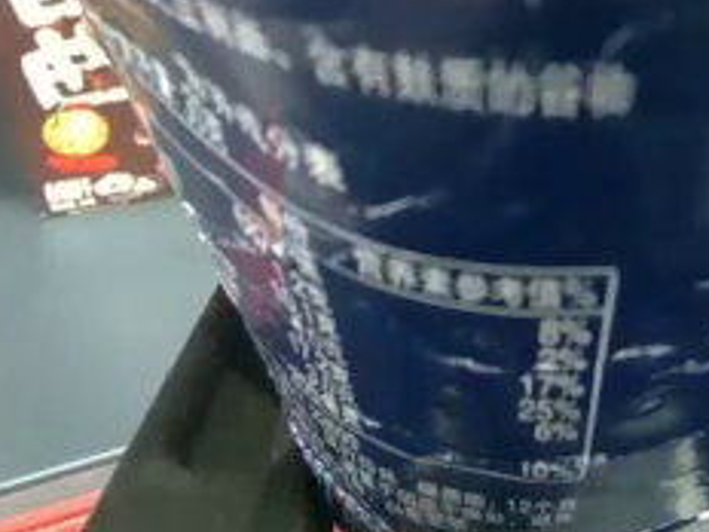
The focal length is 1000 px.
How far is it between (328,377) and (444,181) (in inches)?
0.95

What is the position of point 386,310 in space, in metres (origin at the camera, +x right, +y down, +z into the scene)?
(0.002, 0.003, 0.057)

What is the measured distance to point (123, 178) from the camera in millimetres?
368

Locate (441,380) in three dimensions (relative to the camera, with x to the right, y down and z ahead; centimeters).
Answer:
(0.5, 0.7, 6.1)

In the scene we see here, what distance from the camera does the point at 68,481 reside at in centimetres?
30.6

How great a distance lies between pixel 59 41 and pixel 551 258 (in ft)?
0.984

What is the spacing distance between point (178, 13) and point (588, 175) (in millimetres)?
20

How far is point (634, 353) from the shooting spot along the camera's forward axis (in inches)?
2.19

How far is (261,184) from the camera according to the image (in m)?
0.053

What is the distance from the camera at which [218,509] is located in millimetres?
82

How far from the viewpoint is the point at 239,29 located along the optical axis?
44mm

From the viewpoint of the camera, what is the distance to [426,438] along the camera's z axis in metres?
0.068

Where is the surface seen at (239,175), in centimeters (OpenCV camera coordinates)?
(-0.6, -0.5, 5.4)

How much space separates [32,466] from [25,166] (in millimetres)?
132

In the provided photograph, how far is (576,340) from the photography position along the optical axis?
0.055 meters

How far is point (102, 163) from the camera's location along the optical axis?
1.186ft
